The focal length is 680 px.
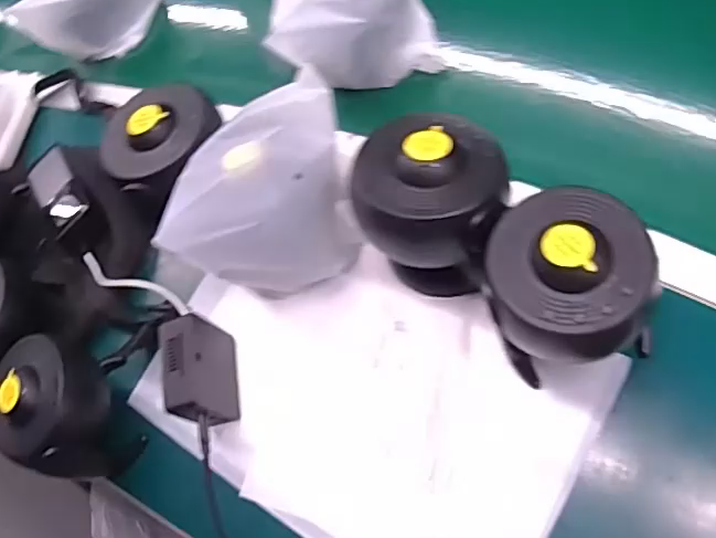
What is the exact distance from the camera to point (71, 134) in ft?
2.723

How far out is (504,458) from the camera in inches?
18.58

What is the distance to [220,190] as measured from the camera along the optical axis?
479 mm

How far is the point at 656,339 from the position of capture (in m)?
0.467

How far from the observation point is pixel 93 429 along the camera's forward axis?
54.5 centimetres

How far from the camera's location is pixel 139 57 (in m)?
0.881

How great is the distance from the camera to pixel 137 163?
0.567 m

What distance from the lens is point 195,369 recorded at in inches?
20.27

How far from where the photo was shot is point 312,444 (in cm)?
52.3

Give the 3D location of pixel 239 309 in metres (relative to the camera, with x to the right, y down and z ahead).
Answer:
(-0.106, 0.033, 0.599)

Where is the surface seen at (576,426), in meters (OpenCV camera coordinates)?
(0.158, 0.111, 0.463)
